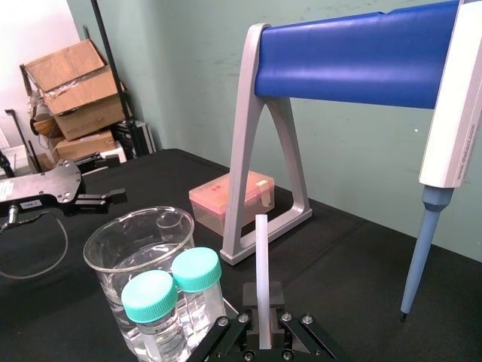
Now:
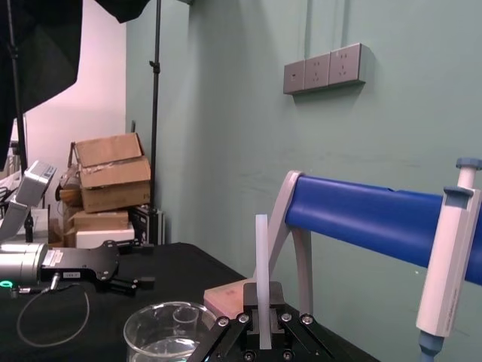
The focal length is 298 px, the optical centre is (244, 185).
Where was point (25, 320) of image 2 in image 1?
[14, 255]
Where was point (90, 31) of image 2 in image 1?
out of view
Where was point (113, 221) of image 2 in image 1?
[98, 143]
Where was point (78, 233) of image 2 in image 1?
hidden
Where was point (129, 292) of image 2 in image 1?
[100, 210]
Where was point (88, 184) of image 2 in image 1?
[57, 110]
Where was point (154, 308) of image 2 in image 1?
[120, 220]
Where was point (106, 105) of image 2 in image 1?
[46, 11]
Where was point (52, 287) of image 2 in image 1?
[11, 221]
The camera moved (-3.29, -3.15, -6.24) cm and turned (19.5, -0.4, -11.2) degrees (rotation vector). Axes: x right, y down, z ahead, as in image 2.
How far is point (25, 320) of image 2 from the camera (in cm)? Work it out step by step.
Same point in image 1: (14, 255)
Lens distortion: small
Corrected for the turn = (14, 255) rotated by (-19.5, 0.4, 11.2) degrees = (-32, 319)
Parallax in x = -32 - 25 = -57 px
Pixels from centre = -32 - 244 = -276 px
Depth = (focal length * move right - pixels from centre * move ahead) / parallax = (298 * (-3.29) - (-276) * (-6.24)) / (-57) = (-980.42 - 1722.24) / (-57) = -2702.66 / (-57) = 47.4 cm
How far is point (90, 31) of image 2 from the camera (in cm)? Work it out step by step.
Same point in image 1: out of view, so can't triangulate
Depth ~ 227.0 cm
